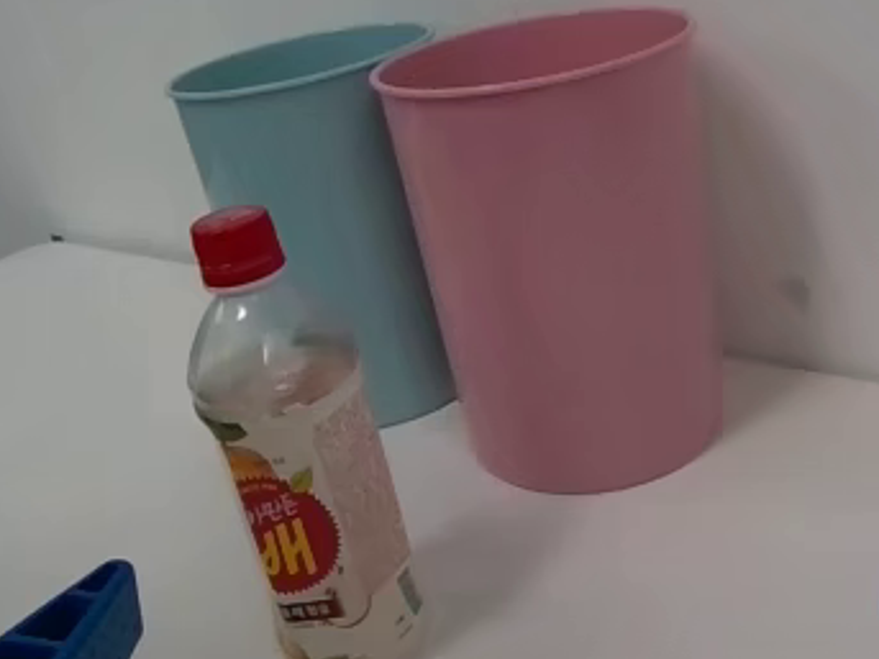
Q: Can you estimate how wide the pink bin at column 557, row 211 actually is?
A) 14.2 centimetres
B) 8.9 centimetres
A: A
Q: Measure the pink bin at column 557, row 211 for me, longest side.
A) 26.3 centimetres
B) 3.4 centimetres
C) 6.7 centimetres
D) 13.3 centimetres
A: A
